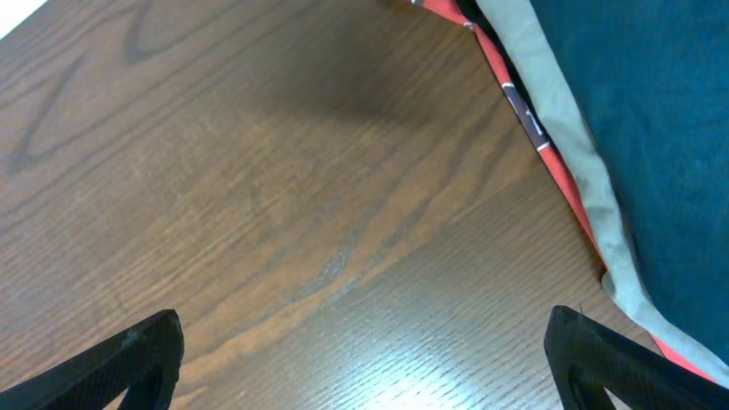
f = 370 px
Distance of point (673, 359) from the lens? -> About 22.1 centimetres.
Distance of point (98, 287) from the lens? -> About 29.3 centimetres.
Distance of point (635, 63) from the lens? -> About 19.1 centimetres.
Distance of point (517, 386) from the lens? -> About 24.0 centimetres.
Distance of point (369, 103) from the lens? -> About 26.6 centimetres.
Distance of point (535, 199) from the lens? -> About 24.5 centimetres.
